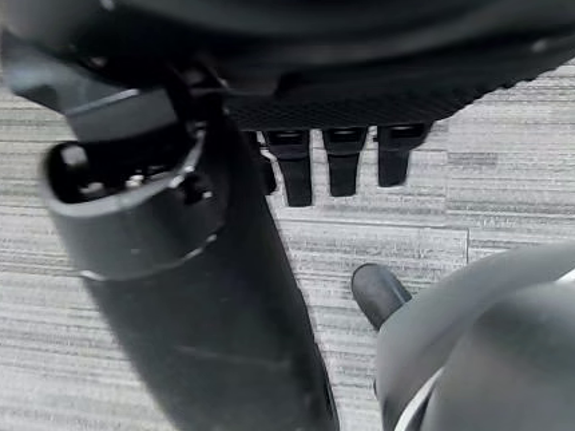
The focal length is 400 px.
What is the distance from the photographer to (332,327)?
587 mm

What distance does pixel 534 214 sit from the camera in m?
0.561

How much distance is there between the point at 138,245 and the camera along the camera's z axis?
0.063 meters

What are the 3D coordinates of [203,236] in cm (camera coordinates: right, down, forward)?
(-1.4, 0.3, 6.6)

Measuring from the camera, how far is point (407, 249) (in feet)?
1.924

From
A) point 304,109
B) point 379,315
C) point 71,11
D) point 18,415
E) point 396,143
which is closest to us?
point 71,11

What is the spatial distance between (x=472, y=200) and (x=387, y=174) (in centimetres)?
50.4

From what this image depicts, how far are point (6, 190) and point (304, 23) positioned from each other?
870 millimetres

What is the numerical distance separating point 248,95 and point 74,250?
0.122 feet

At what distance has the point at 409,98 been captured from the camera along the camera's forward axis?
0.232 feet

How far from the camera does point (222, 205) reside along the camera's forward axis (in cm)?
6.7

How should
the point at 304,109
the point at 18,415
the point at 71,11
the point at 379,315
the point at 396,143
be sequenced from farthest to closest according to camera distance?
the point at 18,415 → the point at 379,315 → the point at 396,143 → the point at 304,109 → the point at 71,11

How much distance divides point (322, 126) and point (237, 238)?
28 millimetres

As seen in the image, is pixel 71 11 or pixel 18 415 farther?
pixel 18 415

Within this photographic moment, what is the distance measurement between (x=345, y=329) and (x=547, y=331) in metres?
0.508

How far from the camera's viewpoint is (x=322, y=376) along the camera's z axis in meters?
0.101

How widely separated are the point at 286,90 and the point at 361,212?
55.7 cm

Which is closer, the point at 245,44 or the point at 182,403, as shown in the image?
the point at 245,44

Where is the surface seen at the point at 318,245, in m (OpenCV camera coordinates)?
(0.049, 0.047, 0.615)

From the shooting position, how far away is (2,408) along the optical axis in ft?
2.184

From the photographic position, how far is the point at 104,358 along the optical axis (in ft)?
2.128

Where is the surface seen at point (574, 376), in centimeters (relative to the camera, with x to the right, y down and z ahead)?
(6.0, 3.4, 8.1)

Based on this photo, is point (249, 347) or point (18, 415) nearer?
point (249, 347)
